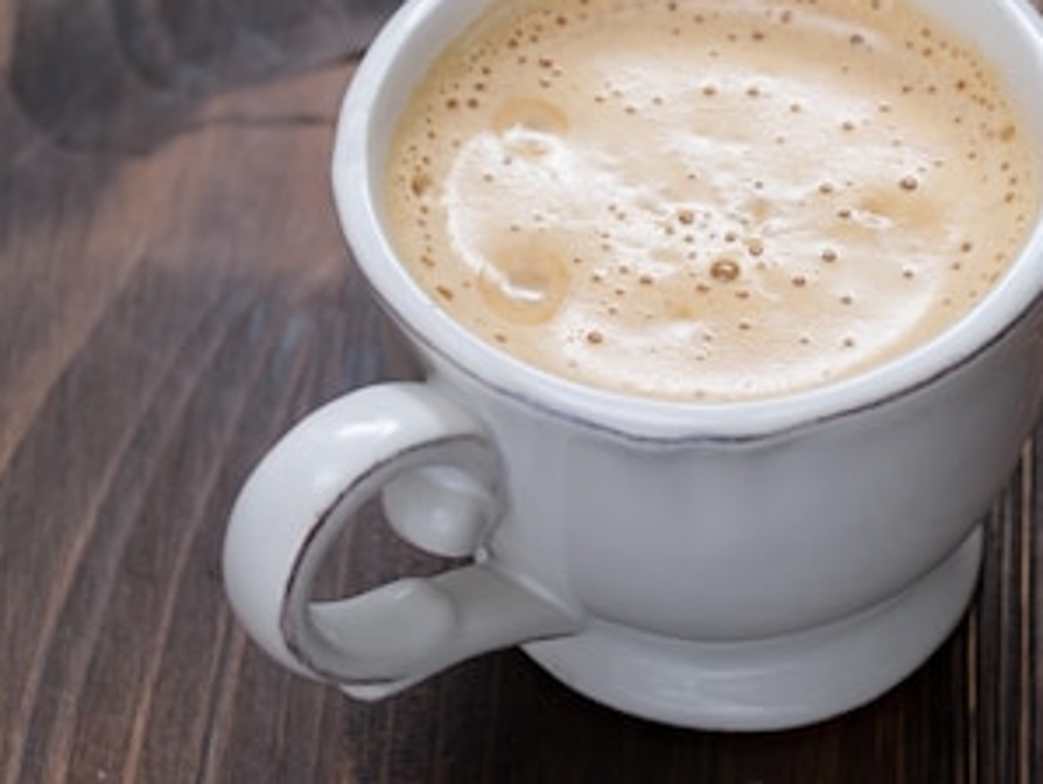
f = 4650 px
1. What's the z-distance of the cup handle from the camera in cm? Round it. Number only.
60
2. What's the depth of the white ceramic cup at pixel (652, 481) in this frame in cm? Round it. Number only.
58
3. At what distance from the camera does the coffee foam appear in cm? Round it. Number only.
61
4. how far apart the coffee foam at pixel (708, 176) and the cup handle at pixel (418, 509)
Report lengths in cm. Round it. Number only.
6
